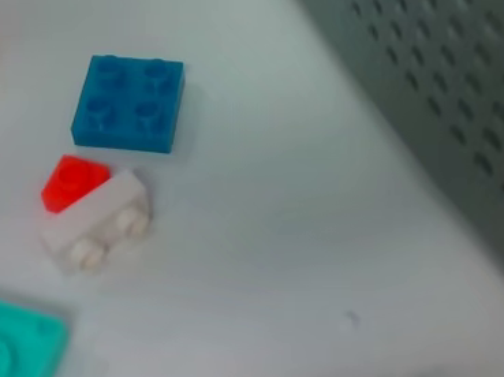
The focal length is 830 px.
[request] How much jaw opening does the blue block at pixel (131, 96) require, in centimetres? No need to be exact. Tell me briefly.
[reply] Around 3 cm across.
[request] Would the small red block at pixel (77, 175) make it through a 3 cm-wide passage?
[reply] Yep
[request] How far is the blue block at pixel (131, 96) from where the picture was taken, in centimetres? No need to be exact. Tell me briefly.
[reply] About 26 cm.
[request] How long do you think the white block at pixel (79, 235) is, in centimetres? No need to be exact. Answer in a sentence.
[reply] I'd say 3 cm.
